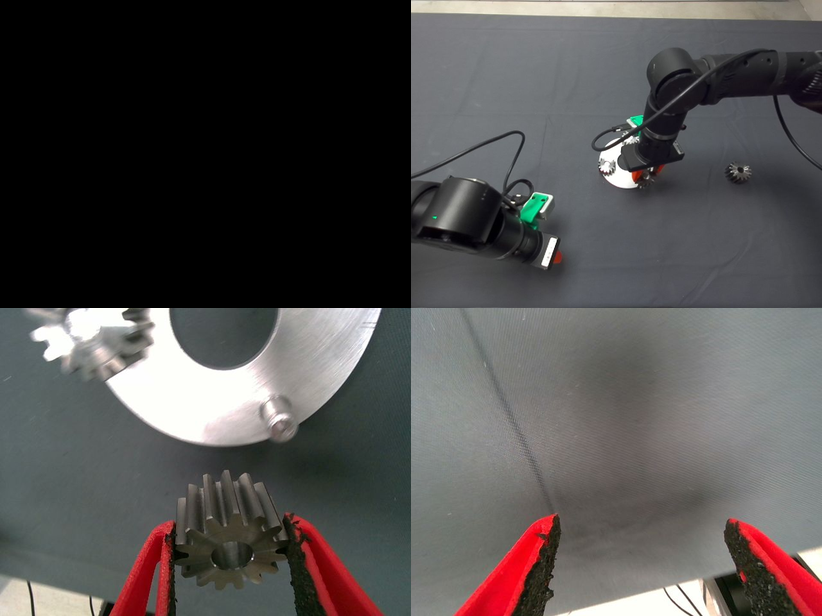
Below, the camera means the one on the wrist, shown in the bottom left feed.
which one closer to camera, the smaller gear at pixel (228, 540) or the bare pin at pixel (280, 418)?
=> The smaller gear is the nearer one.
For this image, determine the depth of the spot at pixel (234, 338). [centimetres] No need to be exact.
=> It's roughly 12 centimetres from the lens.
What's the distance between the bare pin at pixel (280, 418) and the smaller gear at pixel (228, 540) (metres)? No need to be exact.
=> About 0.06 metres, straight-line.
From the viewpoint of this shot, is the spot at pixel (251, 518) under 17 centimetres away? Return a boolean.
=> True
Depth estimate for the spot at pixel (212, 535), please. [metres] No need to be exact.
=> About 0.08 metres from the camera.
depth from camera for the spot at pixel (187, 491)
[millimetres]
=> 94 millimetres, roughly.
